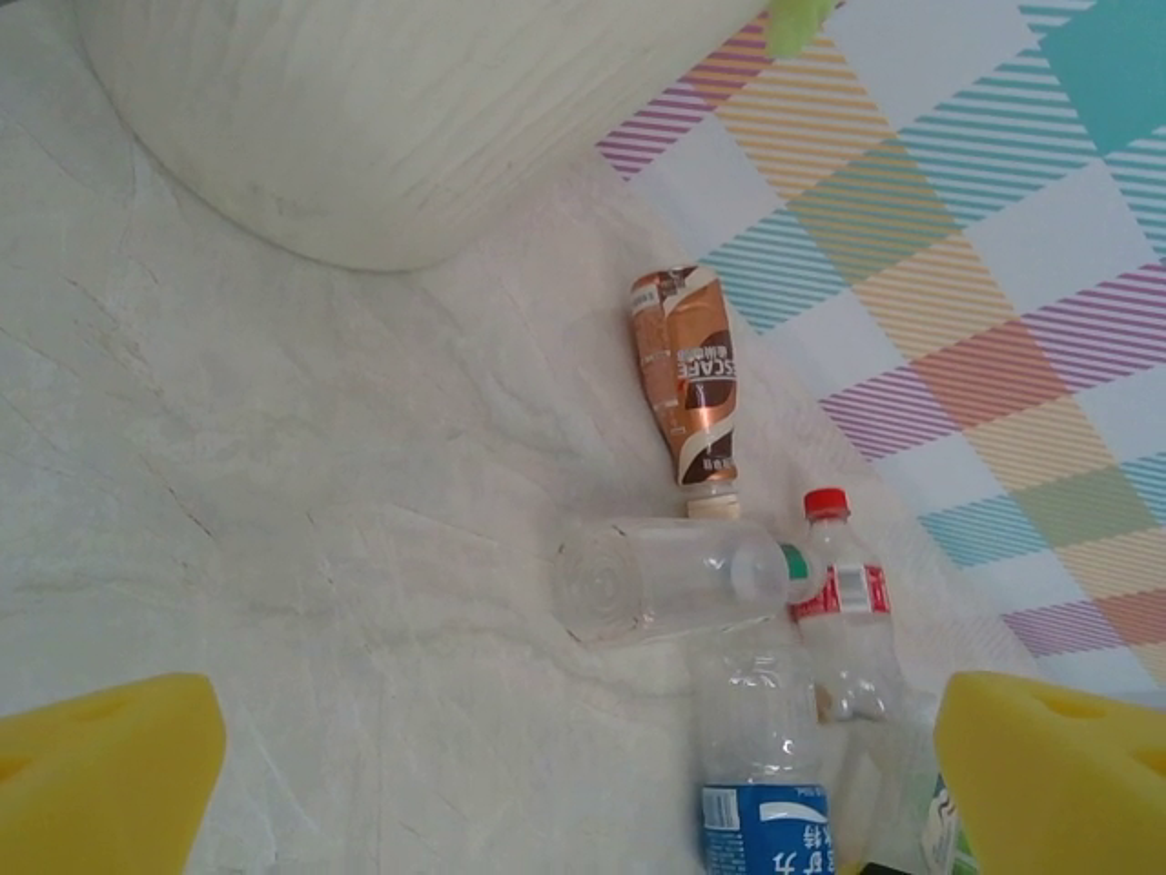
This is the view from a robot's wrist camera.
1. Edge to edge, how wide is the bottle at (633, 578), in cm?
5.6 cm.
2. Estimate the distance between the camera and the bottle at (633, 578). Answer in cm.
33.9 cm.
